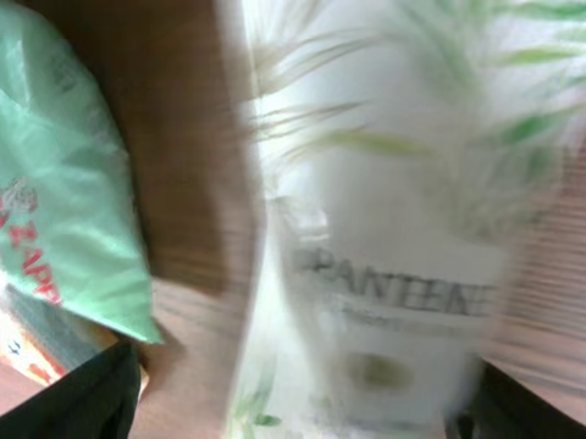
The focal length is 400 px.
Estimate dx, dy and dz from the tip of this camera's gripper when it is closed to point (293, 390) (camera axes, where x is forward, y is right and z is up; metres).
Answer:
(0.044, 0.003, -0.026)

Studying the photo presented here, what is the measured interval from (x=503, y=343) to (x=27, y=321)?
183 millimetres

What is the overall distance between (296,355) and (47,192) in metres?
0.093

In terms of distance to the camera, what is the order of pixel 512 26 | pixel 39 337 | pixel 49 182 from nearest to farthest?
1. pixel 512 26
2. pixel 49 182
3. pixel 39 337

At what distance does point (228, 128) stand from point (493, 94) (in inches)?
2.77

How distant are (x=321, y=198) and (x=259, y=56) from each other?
0.041 m

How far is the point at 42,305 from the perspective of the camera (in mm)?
175

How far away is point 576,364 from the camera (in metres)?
0.102

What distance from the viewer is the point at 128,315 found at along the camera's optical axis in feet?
0.441

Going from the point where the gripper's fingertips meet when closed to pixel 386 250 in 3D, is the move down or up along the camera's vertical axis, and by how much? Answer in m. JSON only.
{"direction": "up", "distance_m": 0.027}

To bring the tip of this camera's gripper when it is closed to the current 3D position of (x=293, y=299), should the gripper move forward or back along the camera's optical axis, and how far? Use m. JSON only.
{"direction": "forward", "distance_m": 0.026}

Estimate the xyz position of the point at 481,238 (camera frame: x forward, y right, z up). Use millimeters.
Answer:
(95, 45, -5)

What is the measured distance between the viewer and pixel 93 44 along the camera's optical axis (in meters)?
0.127

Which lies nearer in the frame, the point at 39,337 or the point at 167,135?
the point at 167,135

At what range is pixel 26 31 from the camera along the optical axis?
0.097 meters

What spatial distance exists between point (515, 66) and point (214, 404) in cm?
16.8

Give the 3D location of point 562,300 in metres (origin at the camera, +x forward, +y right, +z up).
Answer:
(0.098, 0.066, -0.020)

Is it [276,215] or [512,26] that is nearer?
[512,26]

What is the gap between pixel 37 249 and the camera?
118 millimetres

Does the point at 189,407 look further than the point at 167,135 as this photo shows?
Yes

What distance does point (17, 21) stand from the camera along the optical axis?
97 mm

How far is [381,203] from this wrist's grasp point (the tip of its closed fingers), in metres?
0.046

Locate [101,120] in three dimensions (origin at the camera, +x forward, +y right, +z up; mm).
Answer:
(125, -62, 32)

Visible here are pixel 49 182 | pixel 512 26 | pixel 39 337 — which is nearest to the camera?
pixel 512 26

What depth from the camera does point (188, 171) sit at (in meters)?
0.131

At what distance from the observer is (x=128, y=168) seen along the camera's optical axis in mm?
140

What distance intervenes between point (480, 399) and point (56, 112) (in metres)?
0.121
